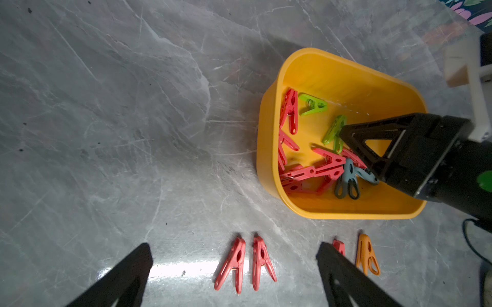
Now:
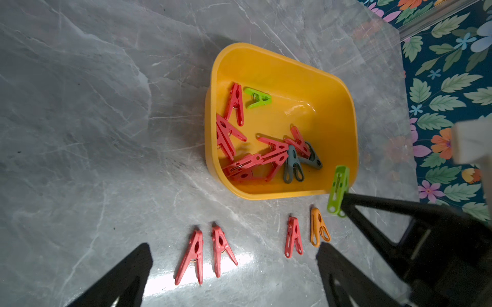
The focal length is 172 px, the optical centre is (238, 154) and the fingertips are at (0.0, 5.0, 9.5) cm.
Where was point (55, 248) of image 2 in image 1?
[117, 234]
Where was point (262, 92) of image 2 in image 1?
[318, 99]
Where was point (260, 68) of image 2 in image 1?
[323, 75]
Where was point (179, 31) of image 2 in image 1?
[241, 35]
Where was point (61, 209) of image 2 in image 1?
[125, 199]
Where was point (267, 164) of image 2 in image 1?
[319, 177]
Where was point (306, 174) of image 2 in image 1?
[361, 192]
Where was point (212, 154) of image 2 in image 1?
[272, 159]
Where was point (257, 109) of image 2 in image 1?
[310, 117]
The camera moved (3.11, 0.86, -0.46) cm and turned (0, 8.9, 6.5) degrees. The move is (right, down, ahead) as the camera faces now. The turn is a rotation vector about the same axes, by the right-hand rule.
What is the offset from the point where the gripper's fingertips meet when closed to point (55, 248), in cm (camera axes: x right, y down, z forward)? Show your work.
In image 1: (117, 234)
Lens distortion: small
Corrected for the turn = (117, 234) rotated by (0, -8.9, -6.5) degrees = (84, 261)
Parallax in x = 84 - 55 = 29 px
Pixels from centre = 84 - 238 = -154 px
Depth = (focal length × move right - pixels from centre × move ahead) / parallax = (172 × 3.11 - (-154) × (-0.46)) / 29 = (534.92 - 70.84) / 29 = 464.08 / 29 = 16.0 cm
Right of the camera ≈ -17.1 cm
Down from the camera ≈ 8.3 cm
Offset = (right, down, depth) - fingertips = (-17.1, 8.3, 16.0) - (0.0, 5.0, 9.5) = (-17.1, 3.3, 6.5) cm
If I closed now, would that point be between the fingertips? no
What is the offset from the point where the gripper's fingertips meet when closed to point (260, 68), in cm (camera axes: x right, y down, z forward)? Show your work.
In image 1: (323, 75)
Lens distortion: small
Corrected for the turn = (323, 75) rotated by (0, -8.9, -6.5) degrees = (283, 72)
Parallax in x = 283 - 260 = 23 px
Pixels from centre = 283 - 238 = 45 px
Depth = (focal length × move right - pixels from centre × move ahead) / parallax = (172 × 3.11 - 45 × (-0.46)) / 23 = (534.92 - (-20.7)) / 23 = 555.62 / 23 = 24.2 cm
Right of the camera ≈ 3.1 cm
Down from the camera ≈ -11.3 cm
Offset = (right, down, depth) - fingertips = (3.1, -11.3, 24.2) - (0.0, 5.0, 9.5) = (3.1, -16.3, 14.7) cm
If I closed now, would that point be between the fingertips? no
